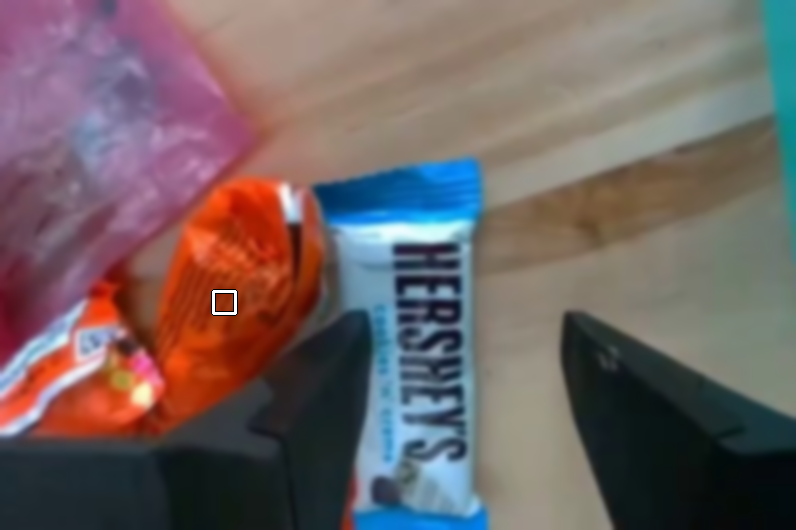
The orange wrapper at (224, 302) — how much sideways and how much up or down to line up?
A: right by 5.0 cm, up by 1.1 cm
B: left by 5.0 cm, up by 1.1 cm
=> B
